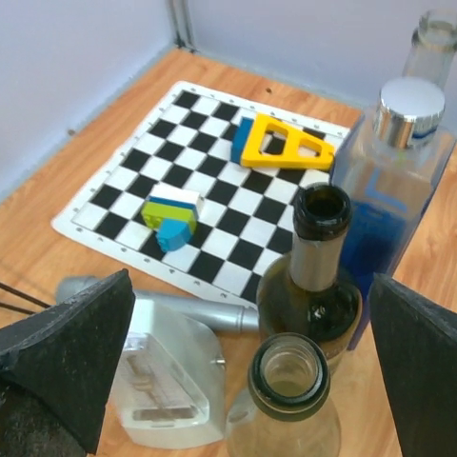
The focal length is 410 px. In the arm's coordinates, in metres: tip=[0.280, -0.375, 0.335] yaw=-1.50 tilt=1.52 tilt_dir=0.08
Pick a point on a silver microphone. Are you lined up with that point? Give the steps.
Silver microphone: pixel (228, 318)
Going straight down, the gripper lands at: (274, 436)
Error right in the picture ≈ -0.048 m
Error up in the picture ≈ 0.113 m
Picture right, in the arm's axes = (cos(yaw), sin(yaw)) = (cos(-1.50), sin(-1.50)) = (0.071, -0.997)
Picture up, in the arm's axes = (-sin(yaw), cos(yaw)) = (0.997, 0.071)
Move = error right × picture right + error up × picture up = -0.048 × (0.071, -0.997) + 0.113 × (0.997, 0.071) = (0.109, 0.056) m
Goal = tip + move = (0.280, -0.375) + (0.109, 0.056) = (0.389, -0.319) m
Distance to move = √(0.109² + 0.056²) = 0.123 m
Lined up (within 0.02 m)? 0.123 ≥ 0.02, so no
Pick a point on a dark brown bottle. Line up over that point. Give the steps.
Dark brown bottle: pixel (309, 295)
Going straight down, the gripper lands at: (274, 436)
Error right in the picture ≈ 0.028 m
Error up in the picture ≈ 0.044 m
Picture right, in the arm's axes = (cos(yaw), sin(yaw)) = (cos(-1.50), sin(-1.50)) = (0.071, -0.997)
Picture up, in the arm's axes = (-sin(yaw), cos(yaw)) = (0.997, 0.071)
Move = error right × picture right + error up × picture up = 0.028 × (0.071, -0.997) + 0.044 × (0.997, 0.071) = (0.046, -0.025) m
Goal = tip + move = (0.280, -0.375) + (0.046, -0.025) = (0.326, -0.400) m
Distance to move = √(0.046² + (-0.025)²) = 0.052 m
Lined up to begin with (within 0.02 m)? 0.052 ≥ 0.02, so no
